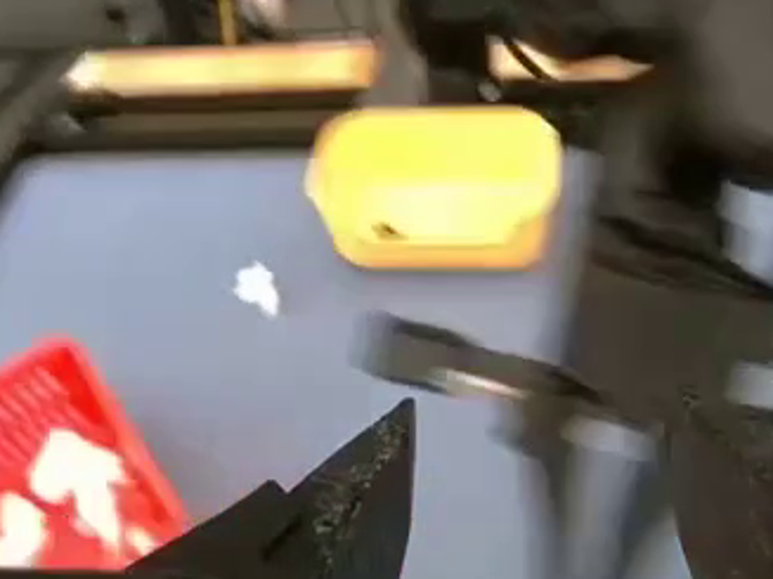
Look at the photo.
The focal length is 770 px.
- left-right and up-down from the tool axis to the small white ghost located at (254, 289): left 14.1 cm, down 11.5 cm
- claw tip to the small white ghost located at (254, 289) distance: 41.5 cm
